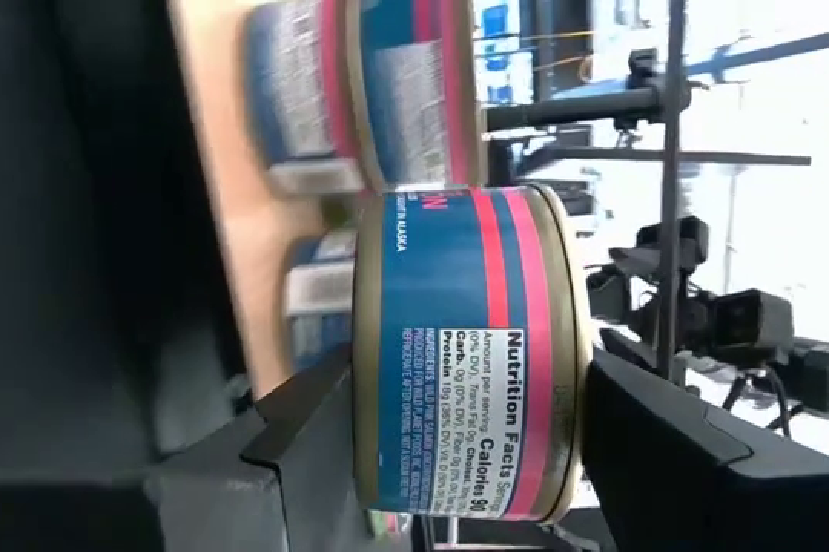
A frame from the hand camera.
Check whether the blue-and-red labelled can at column 473, row 321 measures more than 0.02 metres from side to side. Yes.
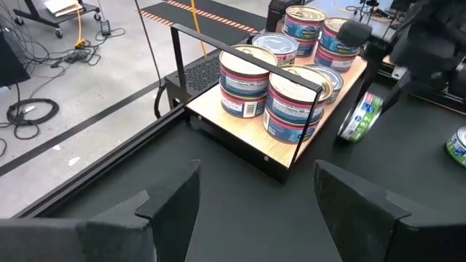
Check whether the tin at column 362, row 115 measures more than 0.09 metres from side to side. No.
